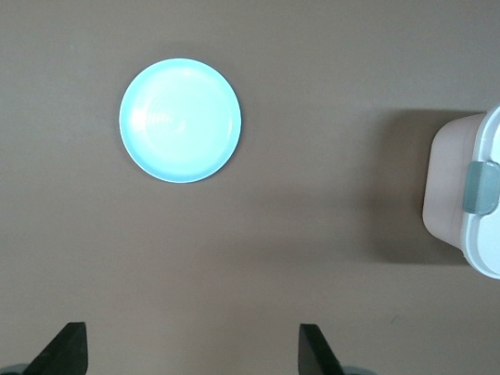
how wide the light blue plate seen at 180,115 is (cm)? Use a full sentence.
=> The width across the light blue plate seen at 180,115 works out to 18.4 centimeters.
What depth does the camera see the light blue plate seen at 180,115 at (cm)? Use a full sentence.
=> The estimated depth of the light blue plate seen at 180,115 from the camera is 55.8 centimeters.
